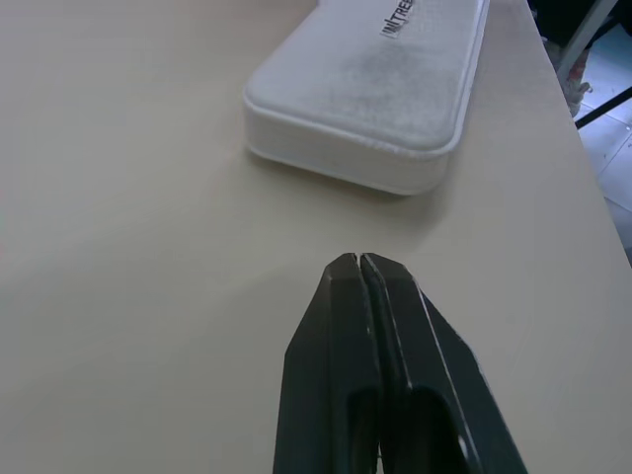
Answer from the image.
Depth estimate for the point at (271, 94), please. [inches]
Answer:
Depth: 5.9 inches.
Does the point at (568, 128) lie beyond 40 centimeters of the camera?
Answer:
No
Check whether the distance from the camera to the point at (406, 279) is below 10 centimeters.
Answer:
Yes
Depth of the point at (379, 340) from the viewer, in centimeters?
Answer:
Depth: 6.3 centimeters.
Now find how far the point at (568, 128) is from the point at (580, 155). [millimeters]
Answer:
approx 23 millimeters
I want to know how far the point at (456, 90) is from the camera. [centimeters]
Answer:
Approximately 16.0 centimeters.
